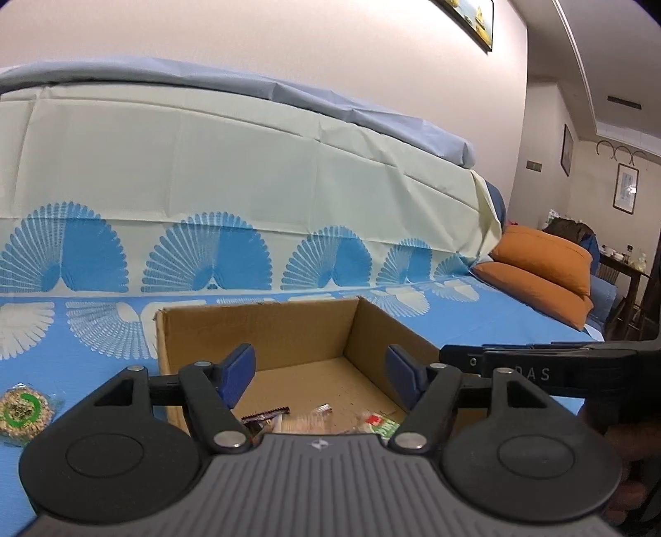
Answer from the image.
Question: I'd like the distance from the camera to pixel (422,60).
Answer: 0.933 meters

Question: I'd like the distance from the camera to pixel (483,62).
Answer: 1.169 meters

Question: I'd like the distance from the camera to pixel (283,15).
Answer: 0.610 meters

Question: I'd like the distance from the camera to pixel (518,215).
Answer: 2.563 meters

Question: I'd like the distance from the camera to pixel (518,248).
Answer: 1.116 meters

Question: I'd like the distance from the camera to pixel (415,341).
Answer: 0.356 meters

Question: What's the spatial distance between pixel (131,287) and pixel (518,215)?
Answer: 3.164 meters

